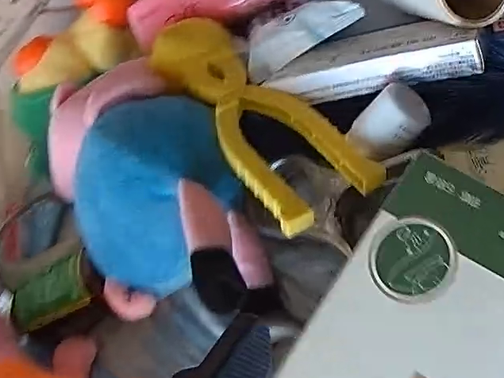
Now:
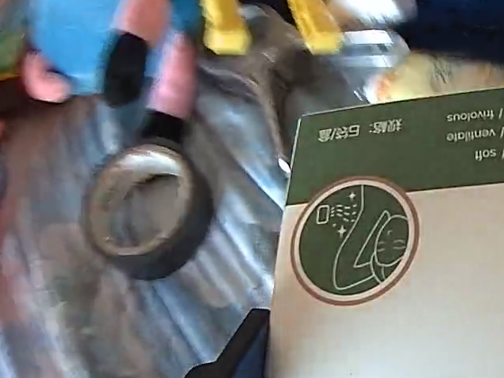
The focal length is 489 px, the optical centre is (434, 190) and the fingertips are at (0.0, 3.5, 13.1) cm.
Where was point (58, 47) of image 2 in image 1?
[131, 271]
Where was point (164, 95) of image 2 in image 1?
[247, 273]
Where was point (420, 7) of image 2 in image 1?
[431, 109]
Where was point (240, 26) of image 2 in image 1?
[301, 207]
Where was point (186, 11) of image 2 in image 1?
[227, 193]
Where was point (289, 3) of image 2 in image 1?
[321, 153]
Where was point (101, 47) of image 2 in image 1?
[173, 257]
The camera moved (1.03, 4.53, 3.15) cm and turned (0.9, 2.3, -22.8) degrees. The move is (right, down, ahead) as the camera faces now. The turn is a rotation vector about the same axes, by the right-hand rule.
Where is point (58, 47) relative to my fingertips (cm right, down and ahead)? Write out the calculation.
Match in image 1: (131, 271)
Lens distortion: too large to triangulate
Depth ≈ 16.7 cm
Right of the camera ≈ -17.2 cm
Down from the camera ≈ -6.5 cm
Offset = (right, down, depth) - fingertips = (-17.2, -6.5, 16.7) - (0.0, 3.5, 13.1) = (-17.2, -10.0, 3.6) cm
Is that point where the fingertips would close? no
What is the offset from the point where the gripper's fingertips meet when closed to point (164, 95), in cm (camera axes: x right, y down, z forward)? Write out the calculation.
Match in image 1: (247, 273)
Lens distortion: too large to triangulate
Depth ≈ 19.3 cm
Right of the camera ≈ -12.1 cm
Down from the camera ≈ -4.2 cm
Offset = (right, down, depth) - fingertips = (-12.1, -4.2, 19.3) - (0.0, 3.5, 13.1) = (-12.1, -7.7, 6.2) cm
Is that point where the fingertips would close? no
